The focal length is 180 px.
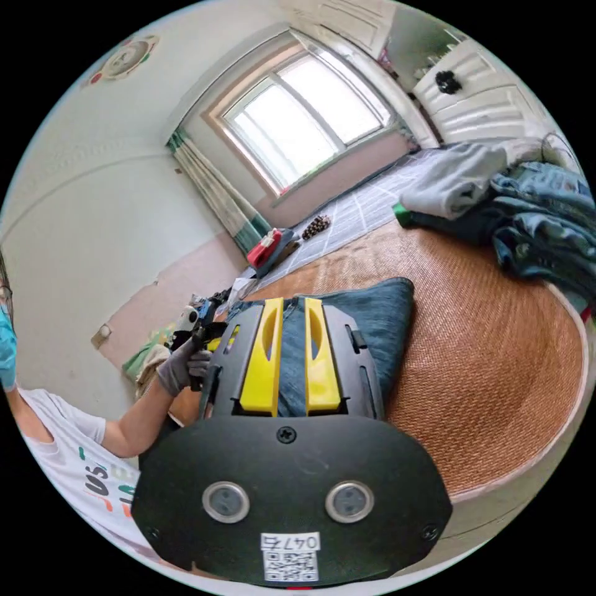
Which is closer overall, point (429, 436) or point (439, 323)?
point (429, 436)

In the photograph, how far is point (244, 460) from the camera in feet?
0.126

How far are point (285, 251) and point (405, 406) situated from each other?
118.5 cm

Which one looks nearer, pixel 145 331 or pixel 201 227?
pixel 145 331

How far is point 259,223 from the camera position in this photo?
91.37 inches

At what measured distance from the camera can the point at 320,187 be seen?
78.59 inches

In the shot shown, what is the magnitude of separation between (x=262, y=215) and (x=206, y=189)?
1.001 metres

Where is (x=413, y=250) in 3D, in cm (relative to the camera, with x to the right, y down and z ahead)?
(29.5, -14.6, 38.7)

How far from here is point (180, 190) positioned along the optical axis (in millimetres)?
1940

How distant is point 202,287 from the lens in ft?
6.460

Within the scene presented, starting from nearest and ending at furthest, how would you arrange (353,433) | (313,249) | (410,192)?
(353,433), (410,192), (313,249)

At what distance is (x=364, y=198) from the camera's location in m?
1.201

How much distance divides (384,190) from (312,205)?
1345 mm

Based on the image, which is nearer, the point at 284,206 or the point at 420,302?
the point at 420,302

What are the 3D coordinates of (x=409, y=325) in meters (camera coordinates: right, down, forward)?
(0.184, 0.030, 0.260)

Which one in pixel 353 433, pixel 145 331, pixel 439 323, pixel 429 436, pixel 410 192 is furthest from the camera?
pixel 145 331

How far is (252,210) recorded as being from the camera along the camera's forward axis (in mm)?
2237

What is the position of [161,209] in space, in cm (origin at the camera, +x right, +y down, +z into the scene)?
(-182.5, -128.5, 168.1)

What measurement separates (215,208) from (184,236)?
0.698 meters

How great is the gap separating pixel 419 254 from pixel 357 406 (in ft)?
1.428

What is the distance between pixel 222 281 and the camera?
2.217 metres

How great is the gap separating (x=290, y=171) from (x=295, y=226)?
0.901m

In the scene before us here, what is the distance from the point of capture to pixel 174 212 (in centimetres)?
183.1
